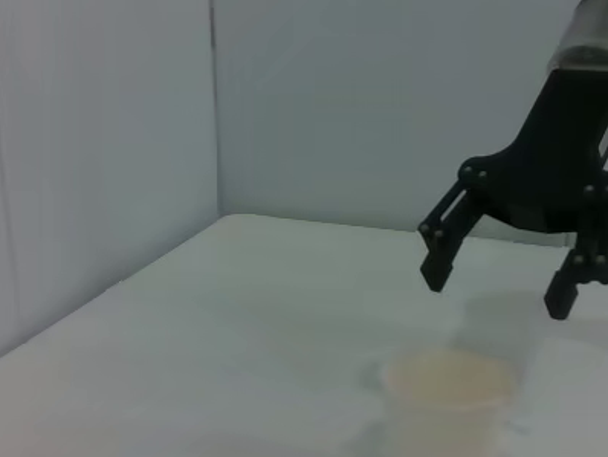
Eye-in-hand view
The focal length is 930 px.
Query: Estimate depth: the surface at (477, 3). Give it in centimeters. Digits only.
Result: 90.9
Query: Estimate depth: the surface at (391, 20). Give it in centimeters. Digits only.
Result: 94.2
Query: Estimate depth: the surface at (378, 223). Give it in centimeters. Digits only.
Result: 101.9
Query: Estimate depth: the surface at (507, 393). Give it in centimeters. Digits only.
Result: 47.2
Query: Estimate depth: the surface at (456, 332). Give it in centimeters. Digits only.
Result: 75.6
